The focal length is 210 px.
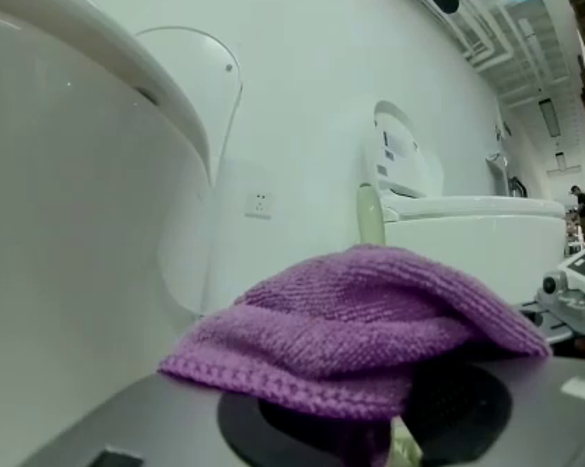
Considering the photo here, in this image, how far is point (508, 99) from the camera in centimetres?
171.3

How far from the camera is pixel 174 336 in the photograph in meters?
0.498

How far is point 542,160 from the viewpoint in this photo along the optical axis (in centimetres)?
265.2

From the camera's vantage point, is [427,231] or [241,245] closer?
[427,231]

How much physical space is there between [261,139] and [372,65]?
2.676ft

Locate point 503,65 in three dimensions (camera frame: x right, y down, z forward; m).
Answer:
(2.383, -2.106, 1.267)

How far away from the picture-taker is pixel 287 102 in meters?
0.747

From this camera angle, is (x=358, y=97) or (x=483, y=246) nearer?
(x=483, y=246)

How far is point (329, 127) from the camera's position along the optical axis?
2.626ft

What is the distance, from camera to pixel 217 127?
41.8cm

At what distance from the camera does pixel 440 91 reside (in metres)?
1.123

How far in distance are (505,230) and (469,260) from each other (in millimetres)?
103

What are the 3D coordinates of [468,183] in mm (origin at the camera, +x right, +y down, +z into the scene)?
(1265, -368, 1171)

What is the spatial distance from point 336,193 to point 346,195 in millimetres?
44

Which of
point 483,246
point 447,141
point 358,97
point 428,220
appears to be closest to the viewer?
point 483,246

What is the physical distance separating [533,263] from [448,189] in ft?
3.333

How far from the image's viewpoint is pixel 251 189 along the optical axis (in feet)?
2.283

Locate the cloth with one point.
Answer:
(353, 322)
